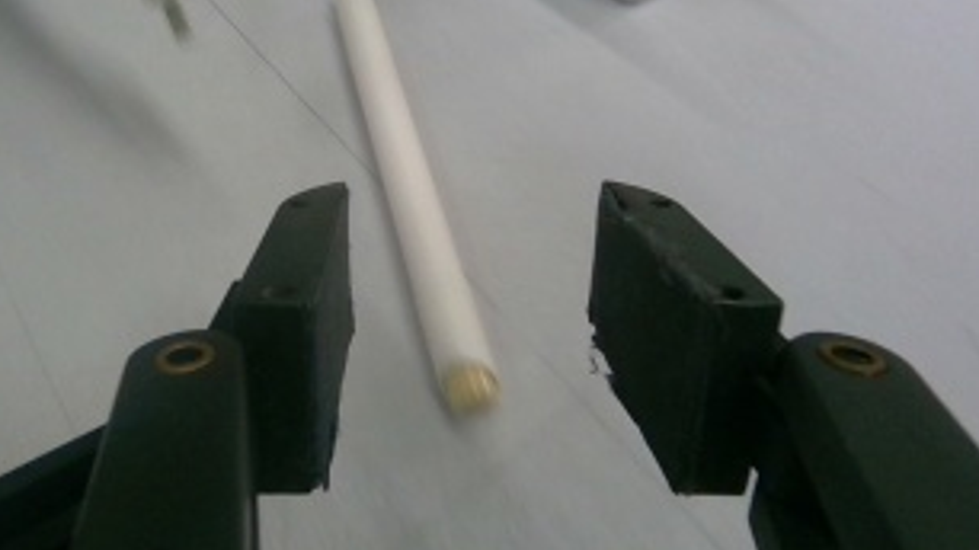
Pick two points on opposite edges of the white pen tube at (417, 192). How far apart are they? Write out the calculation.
Actual size ≈ 1.3 cm
Opposite edges: (387, 202), (436, 187)
Size in the image = √((436 − 387)² + (202 − 187)²) = 51 px
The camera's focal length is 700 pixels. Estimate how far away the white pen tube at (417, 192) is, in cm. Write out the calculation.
Depth = focal length × actual size ÷ size in the image = 700 × 1.3 ÷ 51 = 17.8 cm
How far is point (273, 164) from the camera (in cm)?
19.3
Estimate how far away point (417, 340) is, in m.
0.16
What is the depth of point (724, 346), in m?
0.07
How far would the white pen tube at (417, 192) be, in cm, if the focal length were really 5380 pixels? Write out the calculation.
Depth = focal length × actual size ÷ size in the image = 5380 × 1.3 ÷ 51 = 137.1 cm
